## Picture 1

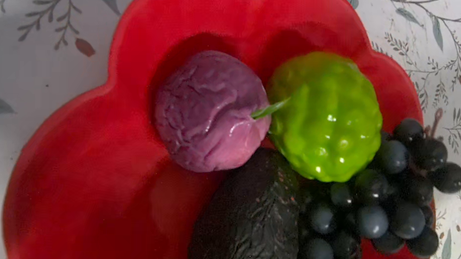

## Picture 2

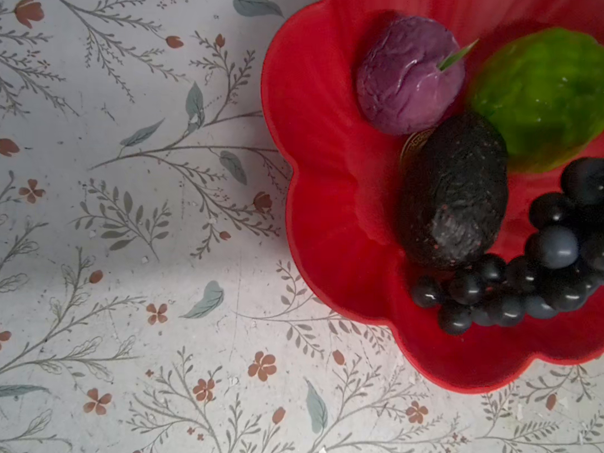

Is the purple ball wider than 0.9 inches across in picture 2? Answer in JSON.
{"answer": true}

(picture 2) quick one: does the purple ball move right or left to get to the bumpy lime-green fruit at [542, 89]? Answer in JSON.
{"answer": "right"}

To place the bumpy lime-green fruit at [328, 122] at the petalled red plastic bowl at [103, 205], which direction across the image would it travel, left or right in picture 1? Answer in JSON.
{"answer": "left"}

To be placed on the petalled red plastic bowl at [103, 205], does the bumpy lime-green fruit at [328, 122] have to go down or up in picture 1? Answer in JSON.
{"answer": "down"}

